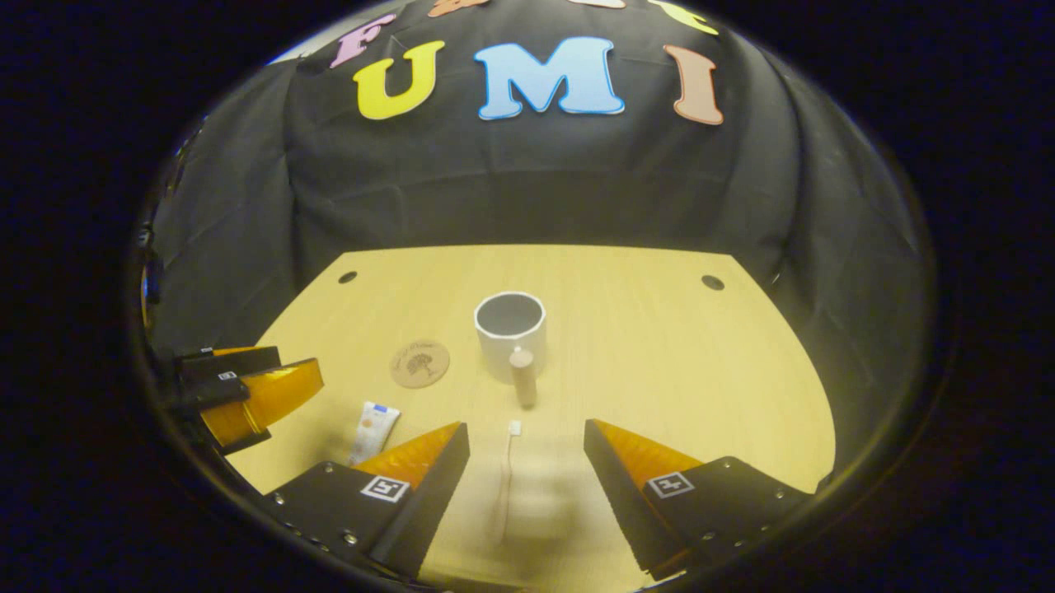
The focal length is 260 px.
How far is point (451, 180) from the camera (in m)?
0.613
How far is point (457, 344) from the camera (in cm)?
38.2
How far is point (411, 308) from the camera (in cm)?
45.4
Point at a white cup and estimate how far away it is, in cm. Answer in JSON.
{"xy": [511, 311], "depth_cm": 33.4}
